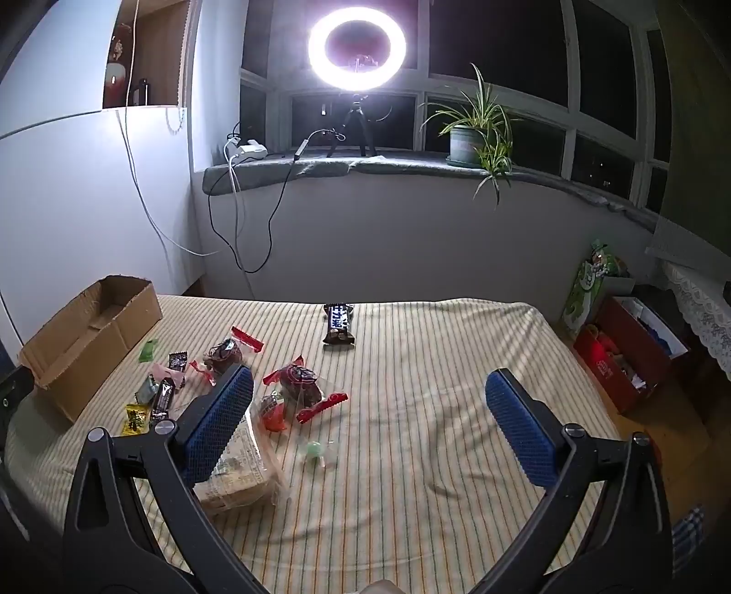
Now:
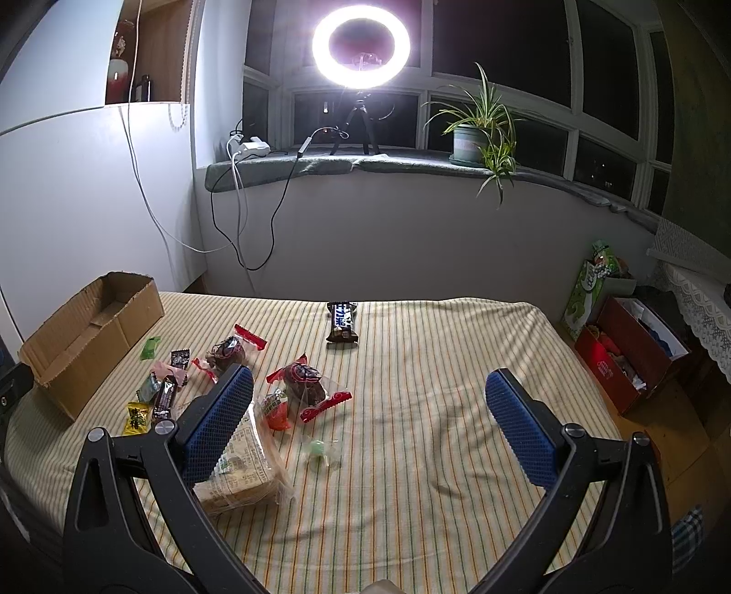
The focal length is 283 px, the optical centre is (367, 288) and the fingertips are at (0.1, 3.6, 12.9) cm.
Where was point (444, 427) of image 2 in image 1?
[440, 428]
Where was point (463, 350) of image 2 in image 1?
[459, 350]
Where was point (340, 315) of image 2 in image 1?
[336, 316]
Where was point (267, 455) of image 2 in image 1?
[264, 456]
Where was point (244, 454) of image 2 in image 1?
[240, 455]
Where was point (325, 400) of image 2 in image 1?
[321, 402]
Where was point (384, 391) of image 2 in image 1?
[380, 392]
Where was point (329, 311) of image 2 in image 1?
[326, 313]
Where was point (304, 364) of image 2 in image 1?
[301, 366]
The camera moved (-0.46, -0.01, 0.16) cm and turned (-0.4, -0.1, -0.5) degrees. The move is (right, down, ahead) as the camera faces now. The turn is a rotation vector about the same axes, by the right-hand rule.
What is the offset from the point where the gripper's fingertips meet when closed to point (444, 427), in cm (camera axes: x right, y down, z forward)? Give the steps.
Match in image 1: (440, 428)
Lens distortion: too large to triangulate
Depth ≈ 23.9 cm
Right of the camera ≈ 7.3 cm
Down from the camera ≈ 13.3 cm
From the fingertips = (right, down, depth) − fingertips = (7.3, 13.3, 23.9) − (0.1, 3.6, 12.9) = (7.2, 9.7, 11.0) cm
Would the fingertips close on that exact spot? no
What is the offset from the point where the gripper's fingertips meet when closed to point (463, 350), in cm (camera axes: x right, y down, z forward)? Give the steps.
Match in image 1: (459, 350)
Lens distortion: small
Without the rotation = (459, 350) rotated by (0.4, 0.1, 0.5) degrees = (459, 349)
Shift in x = 459 − 463 = -4 px, too small to triangulate
Depth ≈ 33.7 cm
Right of the camera ≈ 12.1 cm
Down from the camera ≈ 7.8 cm
From the fingertips = (right, down, depth) − fingertips = (12.1, 7.8, 33.7) − (0.1, 3.6, 12.9) = (12.0, 4.2, 20.8) cm
Would the fingertips close on that exact spot? no
